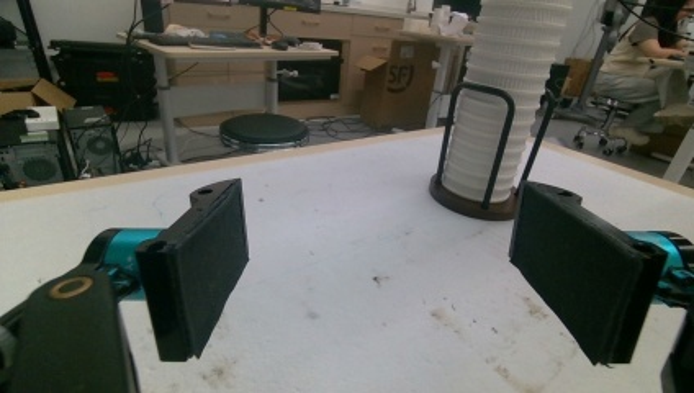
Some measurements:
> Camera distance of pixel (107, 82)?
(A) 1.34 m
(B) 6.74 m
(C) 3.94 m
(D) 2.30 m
(D)
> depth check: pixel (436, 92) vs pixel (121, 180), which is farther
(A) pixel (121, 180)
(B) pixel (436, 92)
(B)
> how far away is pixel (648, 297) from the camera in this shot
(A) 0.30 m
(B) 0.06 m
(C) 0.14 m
(B)
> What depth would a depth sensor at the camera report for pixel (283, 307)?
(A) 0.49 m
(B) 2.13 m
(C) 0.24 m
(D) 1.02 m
(C)
